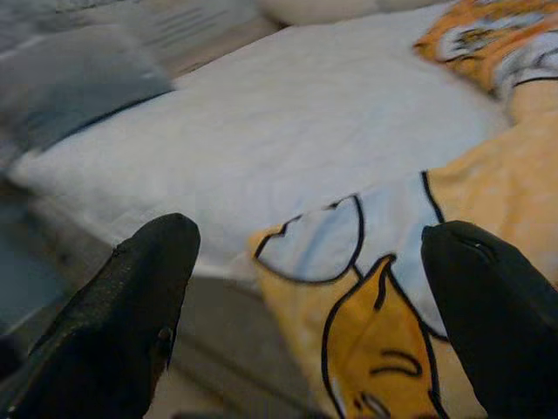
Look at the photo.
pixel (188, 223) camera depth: 9.9 cm
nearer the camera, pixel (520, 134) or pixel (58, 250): Pixel (520, 134)
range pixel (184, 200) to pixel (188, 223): 43.6 cm
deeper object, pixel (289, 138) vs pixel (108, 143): Pixel (108, 143)
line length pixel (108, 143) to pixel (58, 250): 35.8 cm
